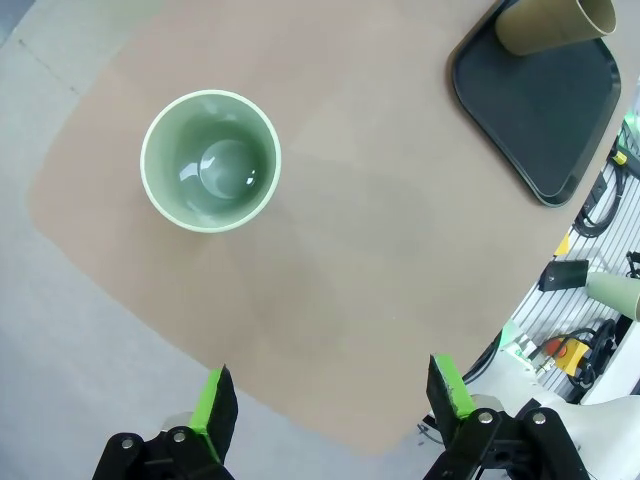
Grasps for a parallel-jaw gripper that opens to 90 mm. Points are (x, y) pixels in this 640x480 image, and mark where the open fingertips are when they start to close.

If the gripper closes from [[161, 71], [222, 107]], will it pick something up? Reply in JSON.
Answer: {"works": false, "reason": "finger_hits_object"}

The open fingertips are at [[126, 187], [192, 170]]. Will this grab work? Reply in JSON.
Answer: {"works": true}

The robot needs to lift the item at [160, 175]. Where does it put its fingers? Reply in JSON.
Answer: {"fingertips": [[218, 237], [274, 117]]}

